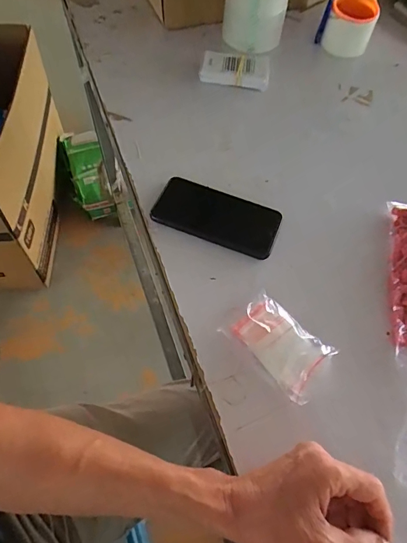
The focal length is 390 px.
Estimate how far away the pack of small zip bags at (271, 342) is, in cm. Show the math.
Opposite edges: (223, 327), (307, 402)
Real size across the view ~ 11.8 cm
Apparent size = sqrt((307 - 223)**2 + (402 - 327)**2) = 113 px
Distance from the camera = focal length * real size / apparent size = 390 * 11.8 / 113 = 40.7 cm
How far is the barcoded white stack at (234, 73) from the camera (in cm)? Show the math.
Opposite edges: (200, 67), (269, 73)
Real size across the view ~ 11.5 cm
Apparent size = sqrt((269 - 200)**2 + (73 - 67)**2) = 69 px
Distance from the camera = focal length * real size / apparent size = 390 * 11.5 / 69 = 65.0 cm
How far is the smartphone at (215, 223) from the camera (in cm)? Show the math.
Opposite edges: (159, 195), (276, 237)
Real size across the view ~ 15.7 cm
Apparent size = sqrt((276 - 159)**2 + (237 - 195)**2) = 124 px
Distance from the camera = focal length * real size / apparent size = 390 * 15.7 / 124 = 49.4 cm
